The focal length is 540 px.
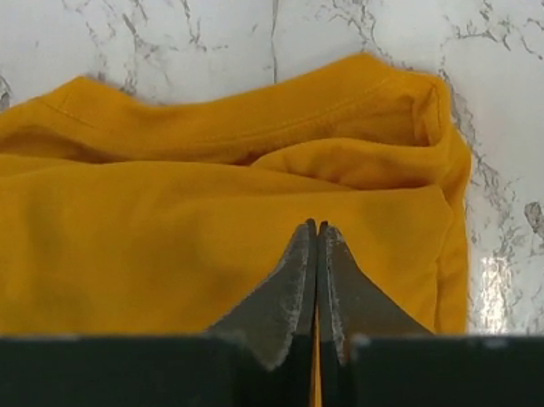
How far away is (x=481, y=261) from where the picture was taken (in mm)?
222

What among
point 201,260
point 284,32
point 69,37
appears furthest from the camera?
point 69,37

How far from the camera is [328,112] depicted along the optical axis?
224 mm

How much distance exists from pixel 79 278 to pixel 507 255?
0.565 ft

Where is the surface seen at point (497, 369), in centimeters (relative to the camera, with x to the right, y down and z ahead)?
(1.4, 1.0, 3.2)

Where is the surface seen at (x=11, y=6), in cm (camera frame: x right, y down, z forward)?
(-12.6, -9.6, 26.6)

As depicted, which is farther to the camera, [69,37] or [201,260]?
[69,37]

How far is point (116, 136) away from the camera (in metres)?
0.242

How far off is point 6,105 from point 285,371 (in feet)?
0.875

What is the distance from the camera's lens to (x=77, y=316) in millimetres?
216

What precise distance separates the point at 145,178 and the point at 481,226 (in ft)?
0.457

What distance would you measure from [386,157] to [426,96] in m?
0.032

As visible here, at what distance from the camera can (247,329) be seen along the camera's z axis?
8.2cm

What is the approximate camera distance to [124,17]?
0.830 ft

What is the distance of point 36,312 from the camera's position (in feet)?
0.717

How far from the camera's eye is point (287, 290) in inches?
3.90

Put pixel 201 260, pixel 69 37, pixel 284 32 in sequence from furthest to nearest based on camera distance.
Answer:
pixel 69 37 > pixel 284 32 > pixel 201 260

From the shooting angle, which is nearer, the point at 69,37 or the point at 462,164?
the point at 462,164

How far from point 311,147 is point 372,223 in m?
0.041

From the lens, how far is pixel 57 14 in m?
0.261

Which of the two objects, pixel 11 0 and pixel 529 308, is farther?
pixel 11 0

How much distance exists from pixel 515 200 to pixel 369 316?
159 mm

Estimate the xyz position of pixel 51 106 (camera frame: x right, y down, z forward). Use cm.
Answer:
(-9.7, -4.4, 24.6)
